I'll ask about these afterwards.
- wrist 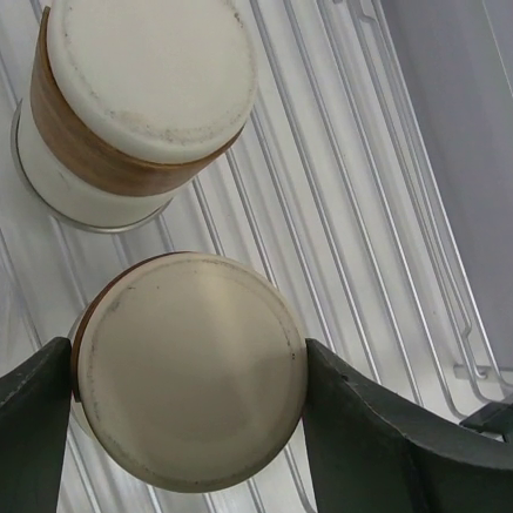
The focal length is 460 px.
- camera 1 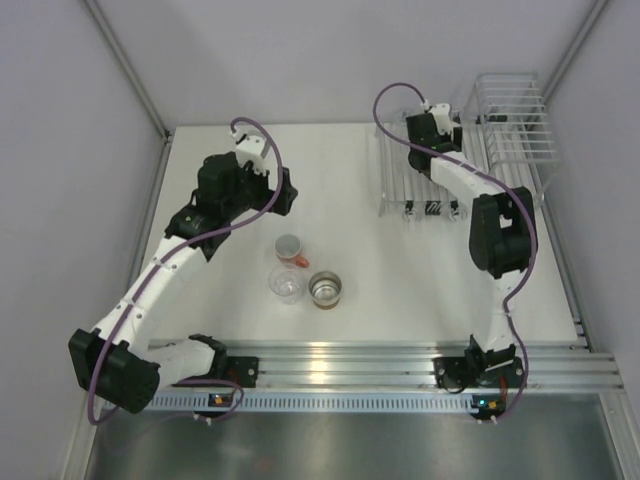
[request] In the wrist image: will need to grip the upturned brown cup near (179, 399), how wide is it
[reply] 64 mm.
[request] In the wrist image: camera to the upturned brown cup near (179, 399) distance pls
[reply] 119 mm.
